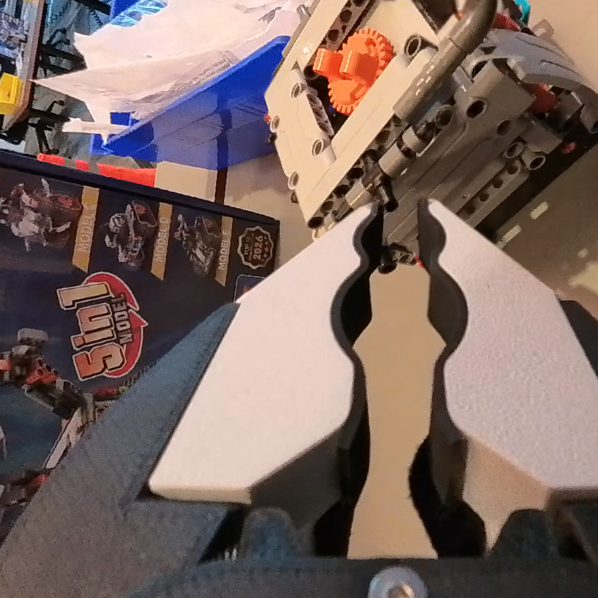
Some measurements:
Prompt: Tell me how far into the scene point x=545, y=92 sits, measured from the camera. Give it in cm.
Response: 14.4 centimetres

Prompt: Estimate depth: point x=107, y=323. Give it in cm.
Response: 31.8 centimetres

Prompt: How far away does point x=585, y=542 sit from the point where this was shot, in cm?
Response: 5.4 centimetres

